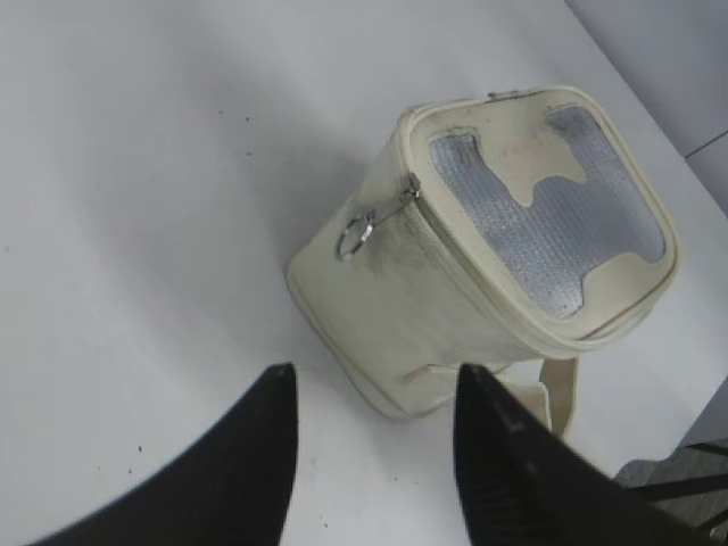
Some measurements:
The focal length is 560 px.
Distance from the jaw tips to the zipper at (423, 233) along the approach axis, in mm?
147
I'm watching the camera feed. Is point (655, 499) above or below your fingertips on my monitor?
Below.
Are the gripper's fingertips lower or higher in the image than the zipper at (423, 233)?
Lower.
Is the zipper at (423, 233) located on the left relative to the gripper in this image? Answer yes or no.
No.
